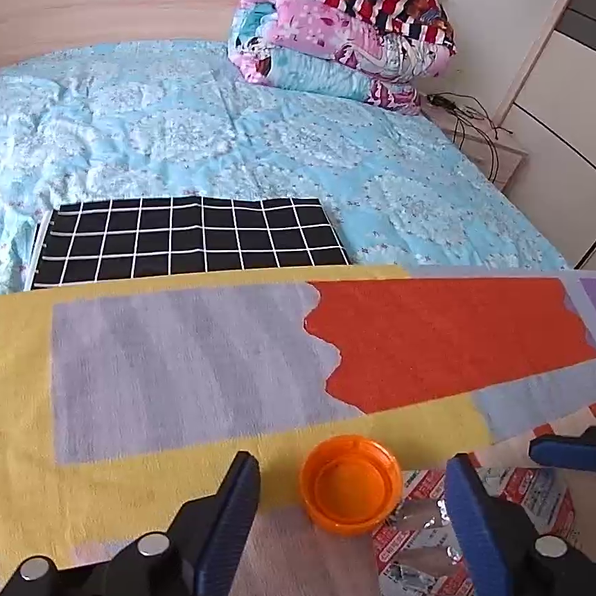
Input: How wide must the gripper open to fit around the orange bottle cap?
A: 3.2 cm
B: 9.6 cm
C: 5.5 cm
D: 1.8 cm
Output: A
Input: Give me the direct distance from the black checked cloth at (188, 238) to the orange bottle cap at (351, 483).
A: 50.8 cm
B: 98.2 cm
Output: A
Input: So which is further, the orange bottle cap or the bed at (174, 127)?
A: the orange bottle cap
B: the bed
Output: B
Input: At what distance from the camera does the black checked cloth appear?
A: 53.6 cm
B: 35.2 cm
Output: A
